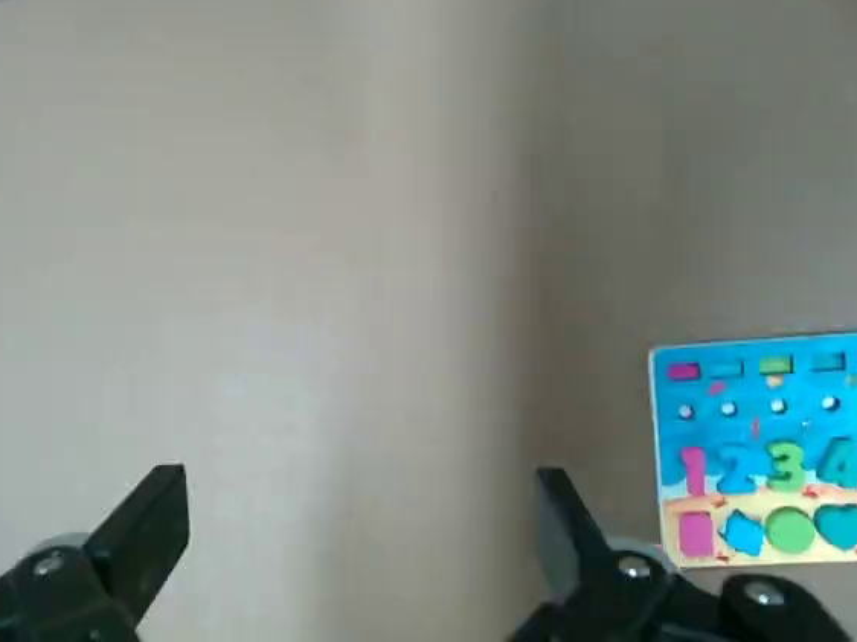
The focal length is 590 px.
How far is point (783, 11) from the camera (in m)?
0.456
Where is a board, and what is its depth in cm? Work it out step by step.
Location: (767, 452)
Endpoints: (763, 338), (776, 564)
Span in pixels = sqrt((776 - 763)^2 + (564 - 338)^2) = 226 px
Real span ≈ 17.8 cm
Distance = focal length * real span / span in pixels = 590 * 17.8 / 226 = 46.5 cm
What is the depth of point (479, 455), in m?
0.485
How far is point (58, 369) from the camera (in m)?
0.516
